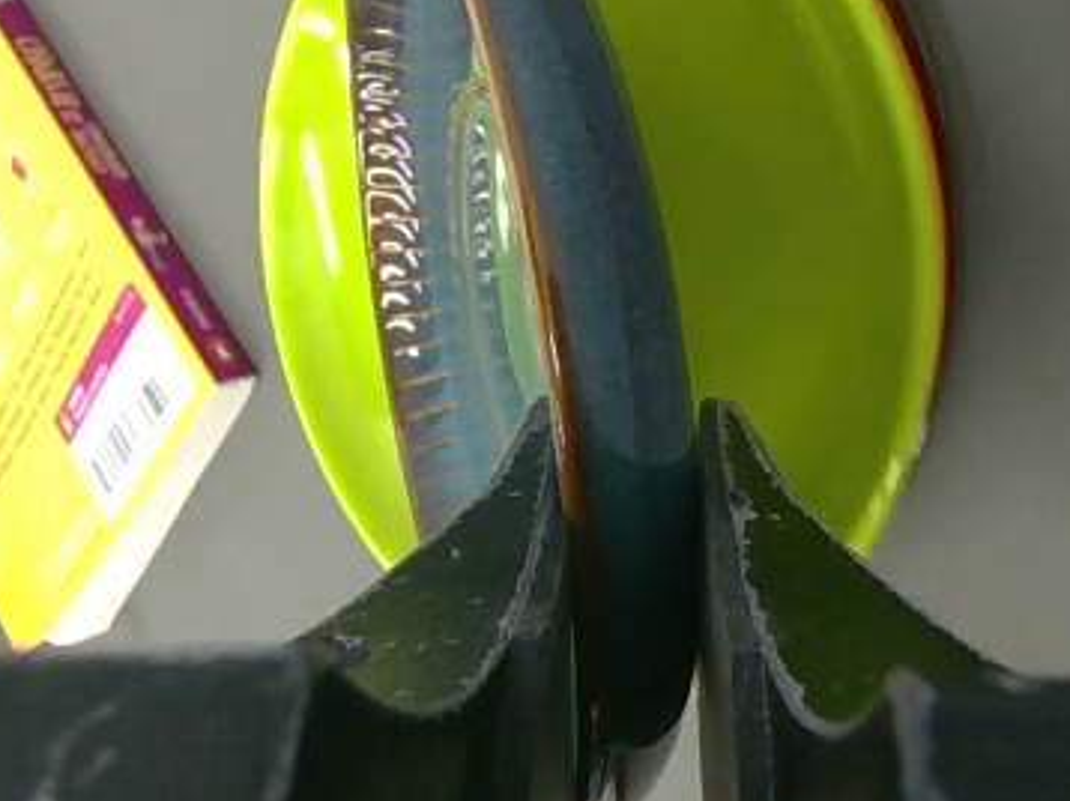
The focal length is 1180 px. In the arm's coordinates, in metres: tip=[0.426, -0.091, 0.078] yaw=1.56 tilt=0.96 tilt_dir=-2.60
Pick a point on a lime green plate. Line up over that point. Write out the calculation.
Lime green plate: pixel (772, 79)
Going straight down, the gripper lands at: (808, 378)
Gap right in the image ≈ -0.005 m
Gap up in the image ≈ 0.045 m
Image right, in the arm's axes = (cos(yaw), sin(yaw)) = (cos(1.56), sin(1.56)) = (0.011, 1.000)
Image up, in the arm's axes = (-sin(yaw), cos(yaw)) = (-1.000, 0.011)
Move = gap right · image right + gap up · image up = -0.005 · (0.011, 1.000) + 0.045 · (-1.000, 0.011) = (-0.045, -0.005) m
Goal = tip + move = (0.426, -0.091) + (-0.045, -0.005) = (0.381, -0.096) m
Distance to move = √((-0.045)² + (-0.005)²) = 0.045 m
Already lined up (within 0.02 m)? 0.045 ≥ 0.02, so no
